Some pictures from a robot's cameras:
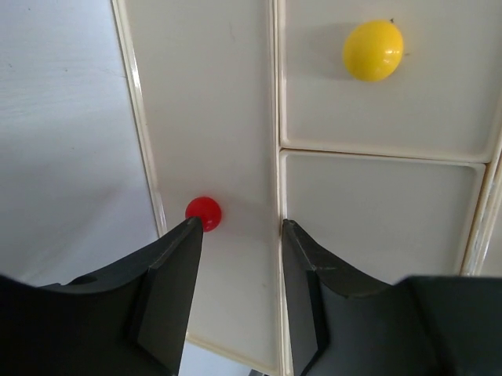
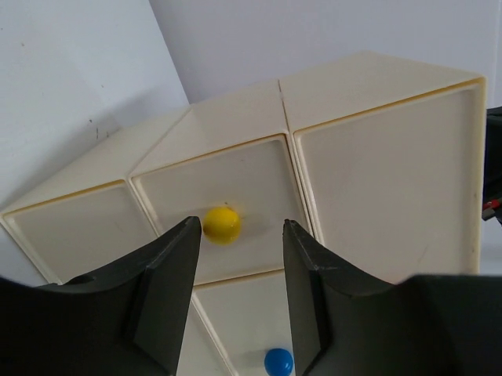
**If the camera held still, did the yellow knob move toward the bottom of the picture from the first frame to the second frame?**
yes

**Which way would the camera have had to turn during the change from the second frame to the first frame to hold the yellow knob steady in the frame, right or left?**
right

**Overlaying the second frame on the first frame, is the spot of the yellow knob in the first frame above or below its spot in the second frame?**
above

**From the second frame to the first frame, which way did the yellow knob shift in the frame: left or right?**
right

